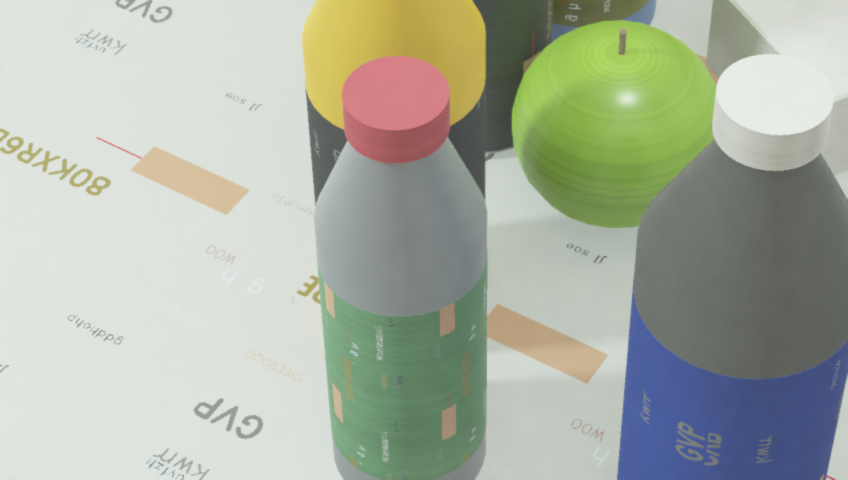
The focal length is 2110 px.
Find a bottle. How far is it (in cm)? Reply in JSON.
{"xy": [403, 283], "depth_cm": 60.9}
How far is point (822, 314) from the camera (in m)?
0.568
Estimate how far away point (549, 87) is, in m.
0.737
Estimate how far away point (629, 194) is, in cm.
73.4
